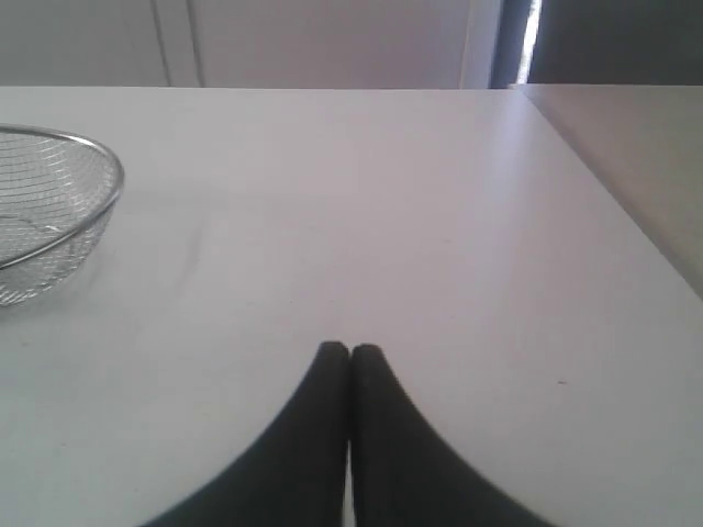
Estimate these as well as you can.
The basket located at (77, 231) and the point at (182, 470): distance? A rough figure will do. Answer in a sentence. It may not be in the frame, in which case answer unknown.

The estimated distance from the point at (182, 470) to the basket located at (77, 231) is 15 cm.

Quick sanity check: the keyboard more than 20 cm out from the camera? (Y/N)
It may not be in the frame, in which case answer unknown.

unknown

